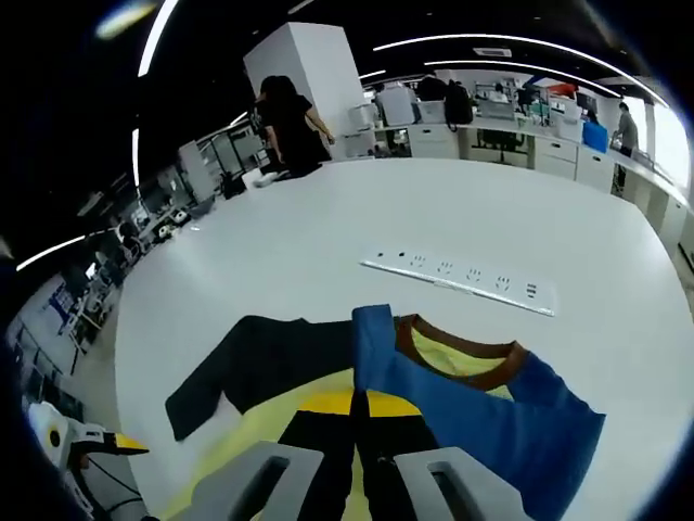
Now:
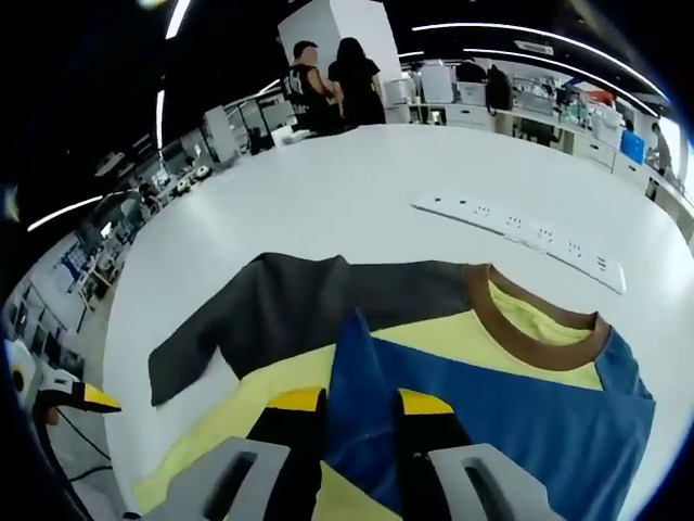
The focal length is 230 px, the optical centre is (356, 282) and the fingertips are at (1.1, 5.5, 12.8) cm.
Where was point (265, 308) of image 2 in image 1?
[254, 360]
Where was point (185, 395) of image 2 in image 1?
[201, 430]
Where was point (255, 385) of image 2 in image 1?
[254, 417]
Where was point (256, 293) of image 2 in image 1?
[246, 347]
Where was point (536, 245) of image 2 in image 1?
[463, 288]
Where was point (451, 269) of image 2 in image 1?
[385, 322]
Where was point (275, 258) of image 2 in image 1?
[257, 320]
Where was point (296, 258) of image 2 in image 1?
[272, 320]
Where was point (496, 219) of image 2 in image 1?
[429, 267]
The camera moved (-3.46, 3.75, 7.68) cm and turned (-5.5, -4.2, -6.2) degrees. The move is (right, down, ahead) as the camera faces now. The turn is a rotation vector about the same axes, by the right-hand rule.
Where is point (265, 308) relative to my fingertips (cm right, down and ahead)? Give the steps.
Same point in image 1: (254, 360)
Lens distortion: too large to triangulate
Depth: about 20.3 cm
Right of the camera: about -8.6 cm
Down from the camera: about 2.5 cm
Offset = (right, down, depth) - fingertips = (-8.6, 2.5, 20.3) - (1.1, 5.5, 12.8) = (-9.7, -3.0, 7.5) cm
Would the fingertips close on that exact spot? no
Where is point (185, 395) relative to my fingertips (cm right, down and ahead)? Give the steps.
Same point in image 1: (201, 430)
Lens distortion: too large to triangulate
Depth: about 15.9 cm
Right of the camera: about -16.7 cm
Down from the camera: about 11.1 cm
Offset = (right, down, depth) - fingertips = (-16.7, 11.1, 15.9) - (1.1, 5.5, 12.8) = (-17.8, 5.6, 3.1) cm
Would the fingertips close on that exact spot? no
